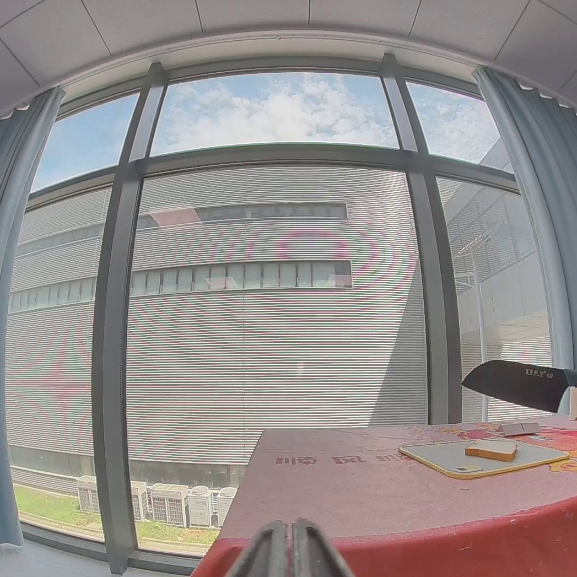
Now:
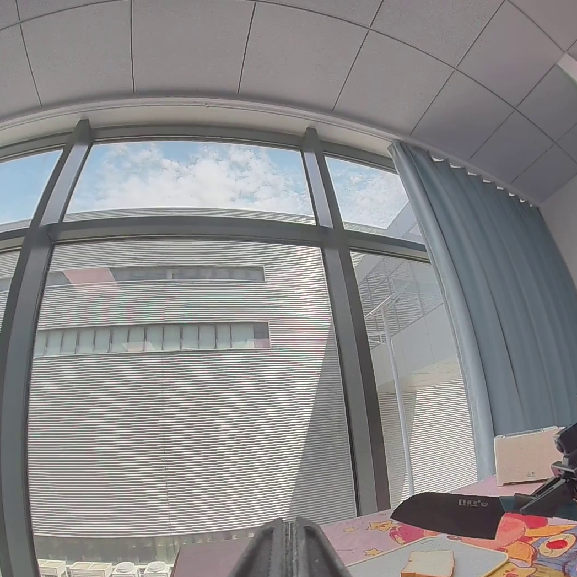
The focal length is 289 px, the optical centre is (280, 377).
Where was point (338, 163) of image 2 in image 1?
[422, 91]
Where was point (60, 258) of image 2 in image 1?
[148, 196]
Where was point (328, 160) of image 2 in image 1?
[410, 86]
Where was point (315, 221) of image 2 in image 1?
[399, 148]
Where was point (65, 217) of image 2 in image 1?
[150, 155]
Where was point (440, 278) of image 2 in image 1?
[530, 211]
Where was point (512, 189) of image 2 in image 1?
out of view
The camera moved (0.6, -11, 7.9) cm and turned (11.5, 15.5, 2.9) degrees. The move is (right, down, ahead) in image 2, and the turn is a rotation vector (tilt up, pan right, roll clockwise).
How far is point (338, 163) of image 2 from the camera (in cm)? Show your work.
Match in image 1: (422, 91)
Lens distortion: too large to triangulate
Estimated depth: about 162.3 cm
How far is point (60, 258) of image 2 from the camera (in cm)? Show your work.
Match in image 1: (148, 196)
Lens distortion: too large to triangulate
Estimated depth: about 107.4 cm
